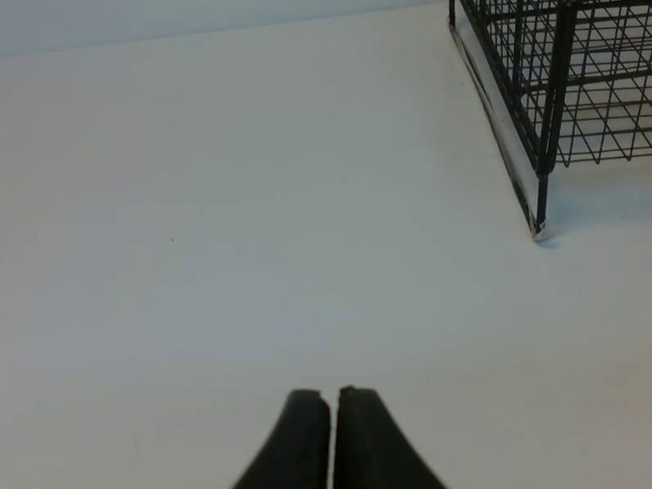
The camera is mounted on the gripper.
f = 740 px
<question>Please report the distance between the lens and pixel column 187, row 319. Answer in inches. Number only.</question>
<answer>14.4</answer>
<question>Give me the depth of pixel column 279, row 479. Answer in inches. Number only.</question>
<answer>3.4</answer>
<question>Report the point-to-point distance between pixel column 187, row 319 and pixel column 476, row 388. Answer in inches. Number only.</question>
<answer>5.7</answer>
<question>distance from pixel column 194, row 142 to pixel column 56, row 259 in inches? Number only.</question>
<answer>4.9</answer>
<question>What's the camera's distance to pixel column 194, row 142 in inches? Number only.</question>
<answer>19.3</answer>
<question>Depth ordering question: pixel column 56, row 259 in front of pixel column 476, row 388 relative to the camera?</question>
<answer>No</answer>
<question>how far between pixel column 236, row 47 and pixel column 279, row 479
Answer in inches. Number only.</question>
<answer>21.2</answer>
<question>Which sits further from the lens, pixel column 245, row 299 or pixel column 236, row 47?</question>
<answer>pixel column 236, row 47</answer>
